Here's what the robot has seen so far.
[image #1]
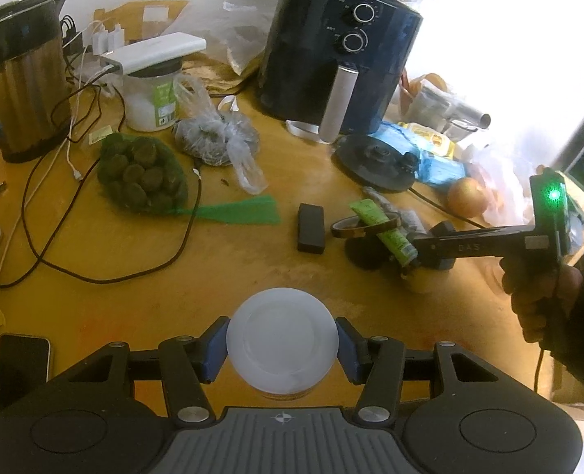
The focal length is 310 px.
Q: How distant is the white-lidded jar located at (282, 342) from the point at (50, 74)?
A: 517 millimetres.
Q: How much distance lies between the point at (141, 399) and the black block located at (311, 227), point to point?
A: 272 millimetres.
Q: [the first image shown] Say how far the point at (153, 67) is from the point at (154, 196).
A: 209 millimetres.
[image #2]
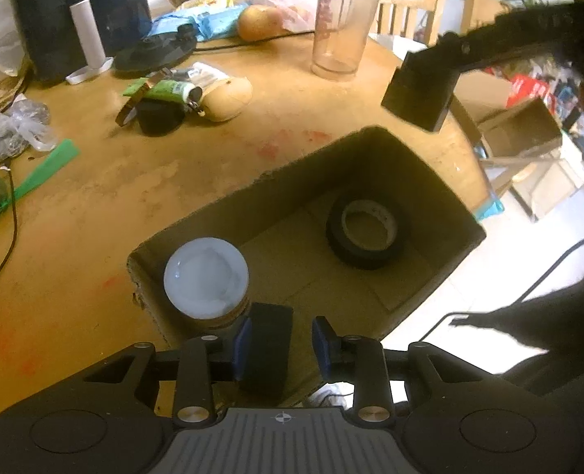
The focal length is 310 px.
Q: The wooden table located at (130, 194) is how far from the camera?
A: 286 millimetres.
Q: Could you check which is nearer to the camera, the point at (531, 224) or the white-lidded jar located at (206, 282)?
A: The white-lidded jar located at (206, 282).
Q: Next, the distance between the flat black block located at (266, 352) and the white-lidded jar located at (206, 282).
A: 70 millimetres.
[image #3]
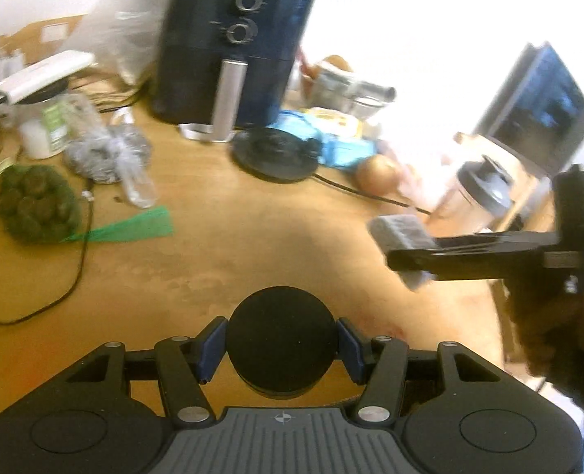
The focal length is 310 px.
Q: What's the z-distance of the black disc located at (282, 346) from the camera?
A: 129 millimetres.
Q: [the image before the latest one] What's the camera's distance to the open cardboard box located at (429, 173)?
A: 233 millimetres.
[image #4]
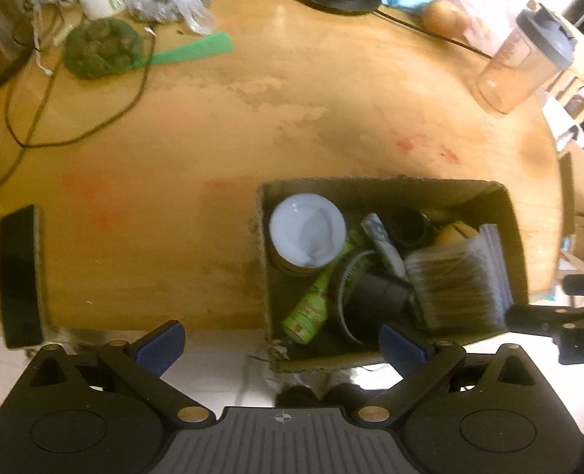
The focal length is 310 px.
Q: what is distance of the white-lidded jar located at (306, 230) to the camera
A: 217 millimetres.
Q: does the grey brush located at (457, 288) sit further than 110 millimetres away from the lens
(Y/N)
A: Y.
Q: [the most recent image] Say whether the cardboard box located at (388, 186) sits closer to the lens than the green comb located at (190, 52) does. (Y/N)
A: Y.
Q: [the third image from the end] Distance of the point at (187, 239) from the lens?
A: 203 millimetres.
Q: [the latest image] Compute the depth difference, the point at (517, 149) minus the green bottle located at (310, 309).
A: 139 millimetres.
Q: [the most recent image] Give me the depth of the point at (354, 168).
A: 310 millimetres.
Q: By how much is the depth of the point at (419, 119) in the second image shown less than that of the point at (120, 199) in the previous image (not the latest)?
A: 181 millimetres.
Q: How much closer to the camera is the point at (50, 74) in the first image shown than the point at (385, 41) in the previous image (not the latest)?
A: 460 millimetres.
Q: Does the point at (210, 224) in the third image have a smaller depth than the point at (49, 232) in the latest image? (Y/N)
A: N.
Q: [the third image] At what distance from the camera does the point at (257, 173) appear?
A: 473 millimetres.
